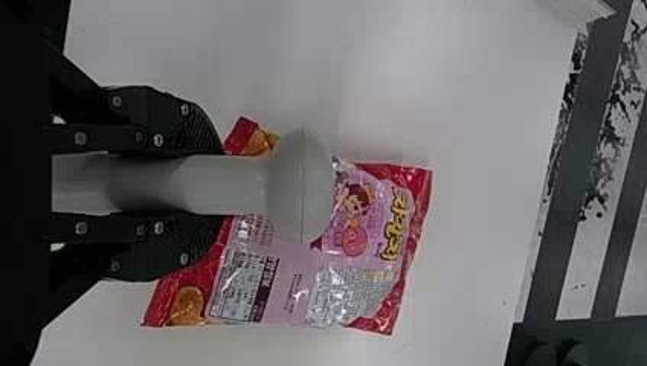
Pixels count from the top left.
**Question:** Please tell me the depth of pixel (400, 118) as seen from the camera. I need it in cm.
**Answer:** Approx. 37.5cm.

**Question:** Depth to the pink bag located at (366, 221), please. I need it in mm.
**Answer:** Approx. 289mm.

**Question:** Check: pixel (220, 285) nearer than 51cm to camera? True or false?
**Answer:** True.

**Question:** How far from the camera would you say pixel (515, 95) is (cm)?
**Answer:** Approx. 45.3cm.

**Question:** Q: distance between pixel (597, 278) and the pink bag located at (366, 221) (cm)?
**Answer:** Approx. 260.2cm.

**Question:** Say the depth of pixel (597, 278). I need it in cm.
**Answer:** Approx. 214.6cm.

